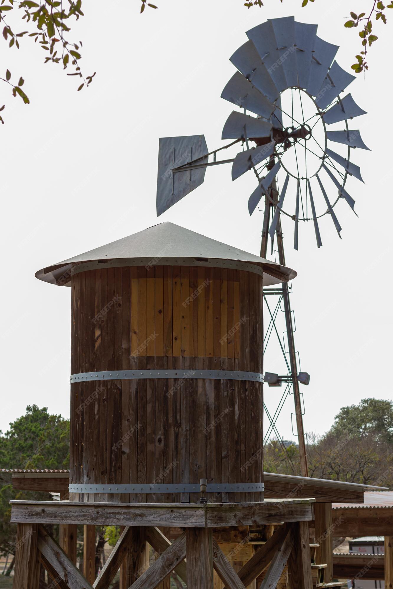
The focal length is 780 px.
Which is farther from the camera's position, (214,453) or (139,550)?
(139,550)

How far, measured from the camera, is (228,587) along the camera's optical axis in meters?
7.73

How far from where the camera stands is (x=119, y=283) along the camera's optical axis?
26.1ft

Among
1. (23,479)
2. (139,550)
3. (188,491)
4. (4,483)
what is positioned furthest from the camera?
(4,483)

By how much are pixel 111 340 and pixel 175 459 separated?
4.43 feet

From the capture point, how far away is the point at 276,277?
963cm

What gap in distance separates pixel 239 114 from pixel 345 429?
166 feet

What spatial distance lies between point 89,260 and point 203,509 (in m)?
2.74

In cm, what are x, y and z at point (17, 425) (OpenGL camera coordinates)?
(-721, -527, -3162)

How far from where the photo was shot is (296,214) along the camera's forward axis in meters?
11.8

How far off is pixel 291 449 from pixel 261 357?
28.2 meters

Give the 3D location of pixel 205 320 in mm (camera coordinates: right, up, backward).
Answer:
(89, -259, -7883)

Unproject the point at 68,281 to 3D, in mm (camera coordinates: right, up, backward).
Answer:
(-1536, 150, -9391)

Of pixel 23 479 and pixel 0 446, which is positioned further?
pixel 0 446

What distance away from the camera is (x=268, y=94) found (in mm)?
11422

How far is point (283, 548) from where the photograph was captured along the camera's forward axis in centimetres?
852

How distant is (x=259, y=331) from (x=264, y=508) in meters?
1.88

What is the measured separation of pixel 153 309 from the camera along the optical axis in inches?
308

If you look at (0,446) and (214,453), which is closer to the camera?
(214,453)

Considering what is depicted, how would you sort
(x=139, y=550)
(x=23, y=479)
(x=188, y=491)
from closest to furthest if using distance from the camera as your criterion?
(x=188, y=491)
(x=139, y=550)
(x=23, y=479)

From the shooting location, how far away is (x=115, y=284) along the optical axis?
799 centimetres

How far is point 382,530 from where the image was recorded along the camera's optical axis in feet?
48.4

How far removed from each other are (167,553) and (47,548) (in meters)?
1.46
